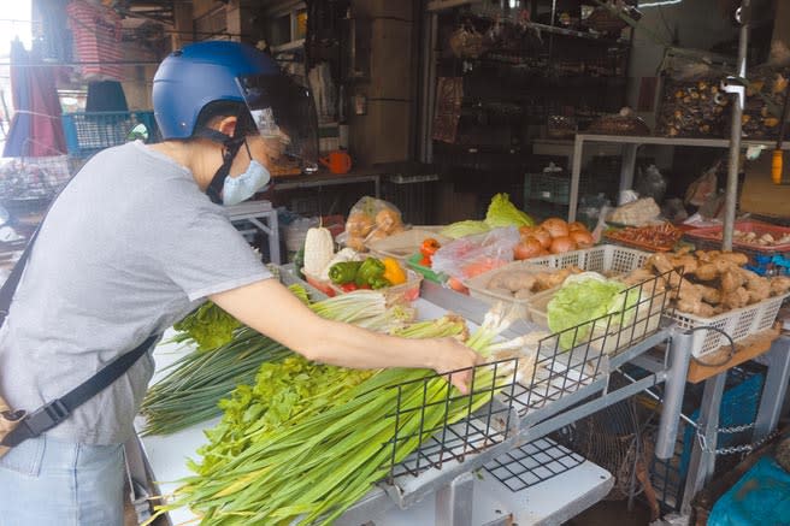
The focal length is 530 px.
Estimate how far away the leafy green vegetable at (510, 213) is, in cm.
346.1
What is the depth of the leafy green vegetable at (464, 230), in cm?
326.0
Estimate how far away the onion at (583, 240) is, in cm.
291.6
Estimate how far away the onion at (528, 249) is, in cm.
281.4
